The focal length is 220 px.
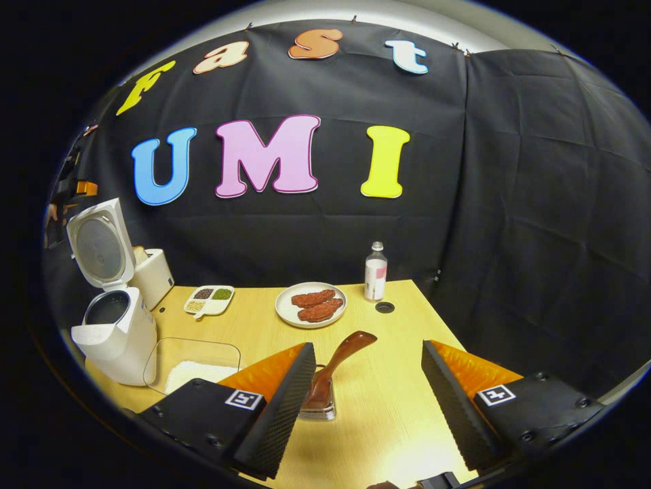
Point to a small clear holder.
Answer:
[321, 415]

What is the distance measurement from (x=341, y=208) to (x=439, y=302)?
2.285 feet

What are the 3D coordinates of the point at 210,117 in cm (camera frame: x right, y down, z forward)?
(-45.0, -51.3, 57.6)

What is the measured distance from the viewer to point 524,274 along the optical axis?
1.711ft

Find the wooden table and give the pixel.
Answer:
[392,421]

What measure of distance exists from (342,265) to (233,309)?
0.44 m

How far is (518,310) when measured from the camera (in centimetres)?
52.9

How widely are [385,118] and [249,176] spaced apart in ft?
1.77

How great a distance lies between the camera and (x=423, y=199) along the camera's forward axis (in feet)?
2.58

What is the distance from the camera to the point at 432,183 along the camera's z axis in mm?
767

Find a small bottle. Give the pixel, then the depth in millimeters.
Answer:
[376, 272], 565 millimeters

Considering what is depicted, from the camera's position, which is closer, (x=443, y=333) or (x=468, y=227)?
(x=443, y=333)

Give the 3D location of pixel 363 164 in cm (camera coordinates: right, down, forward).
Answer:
(12.5, -32.3, 71.5)

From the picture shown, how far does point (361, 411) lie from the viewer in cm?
26.9

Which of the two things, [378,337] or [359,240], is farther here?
[359,240]

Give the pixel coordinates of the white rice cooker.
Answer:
(117,339)

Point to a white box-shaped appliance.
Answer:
[153, 275]

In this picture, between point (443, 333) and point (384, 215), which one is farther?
point (384, 215)

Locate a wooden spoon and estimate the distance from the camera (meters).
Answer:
[341, 356], 0.262 meters

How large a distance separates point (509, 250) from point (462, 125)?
65.2 cm

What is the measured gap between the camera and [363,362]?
0.39m

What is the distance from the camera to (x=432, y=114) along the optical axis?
0.66m

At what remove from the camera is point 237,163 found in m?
0.66
